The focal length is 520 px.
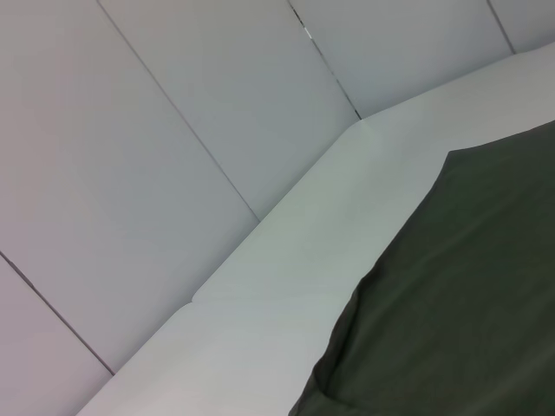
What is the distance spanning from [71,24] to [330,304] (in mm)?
629

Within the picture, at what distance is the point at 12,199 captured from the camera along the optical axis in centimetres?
77.4

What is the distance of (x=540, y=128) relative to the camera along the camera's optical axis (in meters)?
0.62

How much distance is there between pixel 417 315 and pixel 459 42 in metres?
0.66

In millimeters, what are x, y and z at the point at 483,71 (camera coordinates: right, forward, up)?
(354, 933, 245)

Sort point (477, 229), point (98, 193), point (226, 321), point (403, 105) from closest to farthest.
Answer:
point (477, 229) → point (226, 321) → point (98, 193) → point (403, 105)

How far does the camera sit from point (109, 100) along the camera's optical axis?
2.891 ft

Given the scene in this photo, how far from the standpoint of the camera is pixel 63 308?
0.80 m

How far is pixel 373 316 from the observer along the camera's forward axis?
1.622 ft

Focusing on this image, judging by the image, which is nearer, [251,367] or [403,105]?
[251,367]

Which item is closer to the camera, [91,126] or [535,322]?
[535,322]

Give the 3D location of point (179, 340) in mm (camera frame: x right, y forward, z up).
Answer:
(-147, 754, -186)

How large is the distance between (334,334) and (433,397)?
0.466 feet

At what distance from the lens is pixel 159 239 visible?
35.67 inches

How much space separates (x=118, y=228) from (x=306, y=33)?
0.60 m

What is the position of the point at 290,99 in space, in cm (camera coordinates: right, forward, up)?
(1.7, 111.9, 23.7)

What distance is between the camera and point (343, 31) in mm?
1093

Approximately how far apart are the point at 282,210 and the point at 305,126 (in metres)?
0.24

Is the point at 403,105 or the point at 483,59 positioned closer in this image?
the point at 483,59

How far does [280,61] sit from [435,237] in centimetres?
67.4

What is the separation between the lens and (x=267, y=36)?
109.6 centimetres

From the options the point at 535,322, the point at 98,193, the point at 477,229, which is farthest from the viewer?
the point at 98,193

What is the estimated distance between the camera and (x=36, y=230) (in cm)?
78.9
